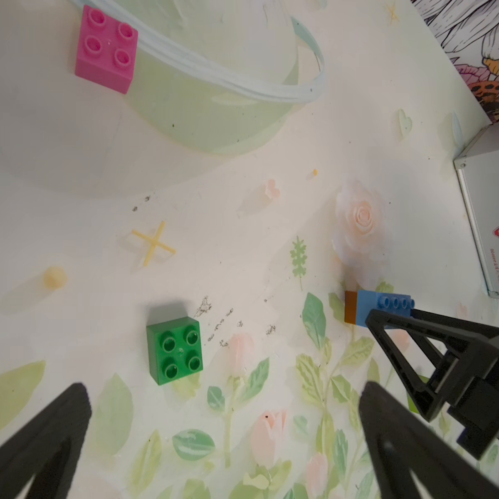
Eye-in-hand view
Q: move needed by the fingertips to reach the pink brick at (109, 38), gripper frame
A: left: 0.071 m, up: 0.114 m, forward: 0.140 m
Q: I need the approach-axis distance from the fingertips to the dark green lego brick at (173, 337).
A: 0.072 m
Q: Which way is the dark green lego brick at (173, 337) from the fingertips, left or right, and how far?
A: left: 0.034 m
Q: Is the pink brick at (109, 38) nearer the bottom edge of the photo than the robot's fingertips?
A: no
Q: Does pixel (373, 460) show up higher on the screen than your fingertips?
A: no
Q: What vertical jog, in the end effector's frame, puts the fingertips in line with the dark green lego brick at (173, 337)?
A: down: 0.044 m
